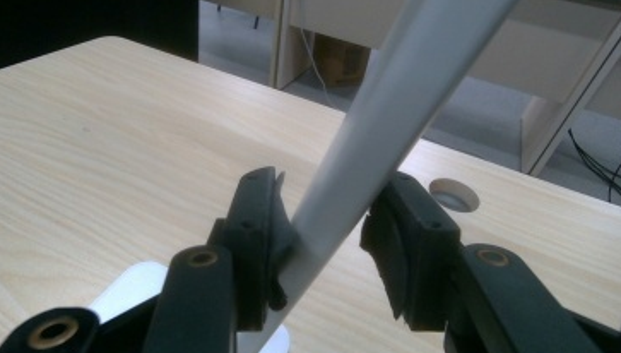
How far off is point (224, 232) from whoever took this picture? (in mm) around 73 mm
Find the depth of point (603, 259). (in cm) around 34.0 cm
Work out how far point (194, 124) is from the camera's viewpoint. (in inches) around 16.1 in
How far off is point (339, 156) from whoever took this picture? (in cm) around 7.2 cm
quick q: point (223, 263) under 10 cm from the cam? yes
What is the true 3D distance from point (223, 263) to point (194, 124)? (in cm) around 36.7 cm
